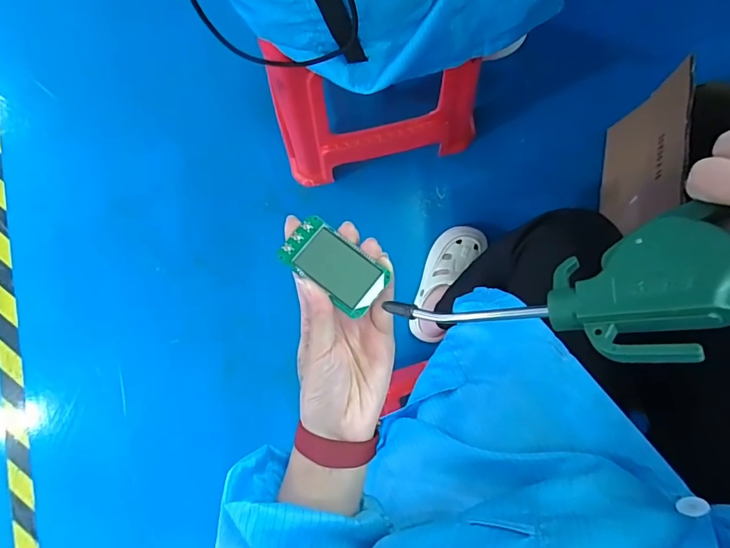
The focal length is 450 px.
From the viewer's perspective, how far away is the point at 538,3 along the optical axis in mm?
517

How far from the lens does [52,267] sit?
1030 mm

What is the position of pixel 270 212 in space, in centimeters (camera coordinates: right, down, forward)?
(-22.2, -14.4, 102.7)

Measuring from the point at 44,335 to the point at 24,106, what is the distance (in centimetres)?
55.3

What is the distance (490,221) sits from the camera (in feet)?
3.475

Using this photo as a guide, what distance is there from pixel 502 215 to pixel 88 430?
1090mm

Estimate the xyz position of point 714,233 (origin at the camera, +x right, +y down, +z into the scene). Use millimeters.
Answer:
(144, -17, 198)

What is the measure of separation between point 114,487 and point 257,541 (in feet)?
3.239

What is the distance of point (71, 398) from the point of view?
3.337ft

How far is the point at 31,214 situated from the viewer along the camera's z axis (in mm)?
1034

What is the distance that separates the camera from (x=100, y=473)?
1033 millimetres

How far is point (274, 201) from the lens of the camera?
3.365 ft

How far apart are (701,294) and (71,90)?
1.250 meters

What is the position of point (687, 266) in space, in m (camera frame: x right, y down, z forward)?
(0.133, -0.003, 0.197)

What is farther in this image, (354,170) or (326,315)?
(354,170)

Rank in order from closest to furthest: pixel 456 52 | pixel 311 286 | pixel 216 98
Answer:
pixel 311 286
pixel 456 52
pixel 216 98

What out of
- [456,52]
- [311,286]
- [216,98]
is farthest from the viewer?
[216,98]

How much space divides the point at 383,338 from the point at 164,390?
0.892 meters

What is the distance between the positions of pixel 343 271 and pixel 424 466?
22.4cm

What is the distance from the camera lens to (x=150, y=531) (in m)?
1.034

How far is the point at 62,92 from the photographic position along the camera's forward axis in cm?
101.7

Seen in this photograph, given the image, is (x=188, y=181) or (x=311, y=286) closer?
(x=311, y=286)

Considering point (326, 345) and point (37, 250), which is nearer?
point (326, 345)
